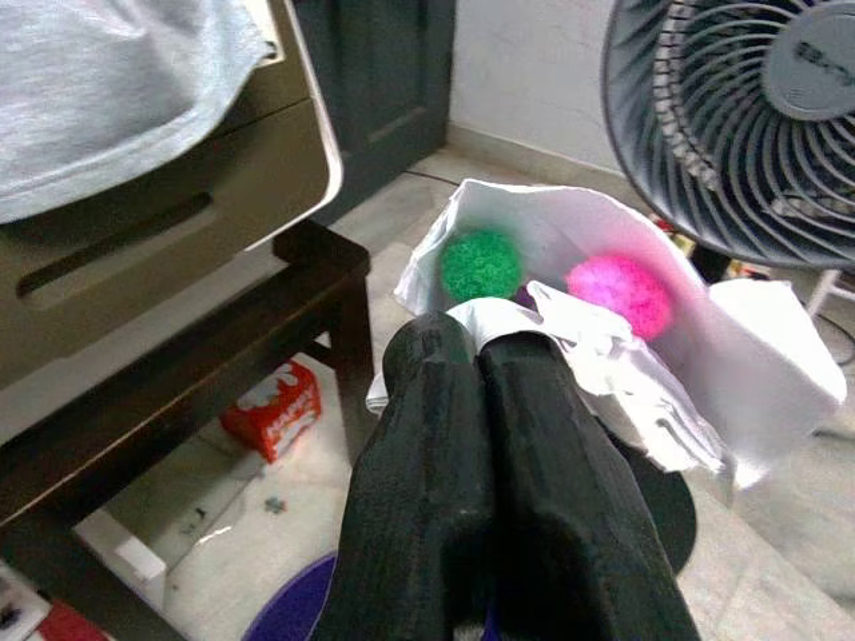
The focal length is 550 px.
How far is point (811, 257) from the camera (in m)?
0.354
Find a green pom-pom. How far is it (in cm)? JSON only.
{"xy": [480, 265], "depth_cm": 11.9}
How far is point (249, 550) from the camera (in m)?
0.780
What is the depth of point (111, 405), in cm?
42.4
